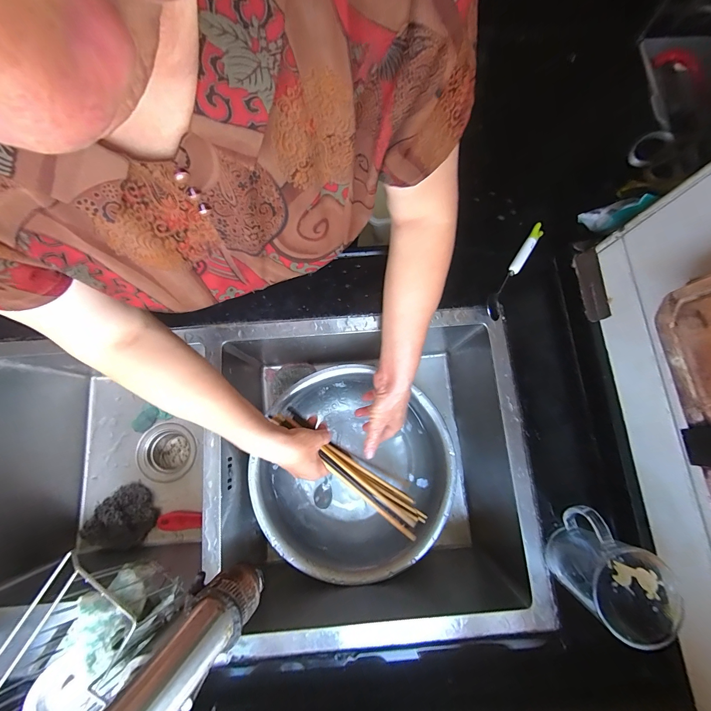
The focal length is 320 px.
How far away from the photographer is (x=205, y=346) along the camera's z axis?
0.466 meters

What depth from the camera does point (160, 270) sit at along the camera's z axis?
10.81 inches

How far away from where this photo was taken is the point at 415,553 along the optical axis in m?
0.507

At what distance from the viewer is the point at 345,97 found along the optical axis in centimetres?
20.7

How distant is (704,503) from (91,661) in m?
0.639

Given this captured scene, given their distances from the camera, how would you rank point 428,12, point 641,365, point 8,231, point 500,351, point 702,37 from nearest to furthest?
point 428,12 < point 8,231 < point 641,365 < point 500,351 < point 702,37

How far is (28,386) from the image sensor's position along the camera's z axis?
1.680ft

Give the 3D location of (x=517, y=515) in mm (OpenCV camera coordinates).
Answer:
(217, 214, 427)

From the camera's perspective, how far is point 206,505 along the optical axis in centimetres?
42.1

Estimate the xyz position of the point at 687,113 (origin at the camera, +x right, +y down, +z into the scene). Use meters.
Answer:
(0.561, -0.410, 0.540)

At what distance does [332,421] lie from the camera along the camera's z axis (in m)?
0.588

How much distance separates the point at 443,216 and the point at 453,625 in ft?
1.647

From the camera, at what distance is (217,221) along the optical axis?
0.877 ft

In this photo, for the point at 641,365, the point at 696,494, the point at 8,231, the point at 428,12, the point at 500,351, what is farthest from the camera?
the point at 500,351

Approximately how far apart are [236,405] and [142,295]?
0.530 feet

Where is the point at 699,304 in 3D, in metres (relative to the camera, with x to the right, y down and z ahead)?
(0.288, -0.043, 0.267)

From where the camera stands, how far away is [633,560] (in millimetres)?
362

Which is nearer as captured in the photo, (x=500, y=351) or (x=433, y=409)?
(x=500, y=351)

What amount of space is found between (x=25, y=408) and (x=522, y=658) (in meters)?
0.849

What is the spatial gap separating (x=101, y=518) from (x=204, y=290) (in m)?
0.497

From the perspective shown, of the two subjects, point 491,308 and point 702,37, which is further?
point 702,37

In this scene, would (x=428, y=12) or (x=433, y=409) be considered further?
(x=433, y=409)

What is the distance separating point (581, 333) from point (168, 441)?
2.505ft
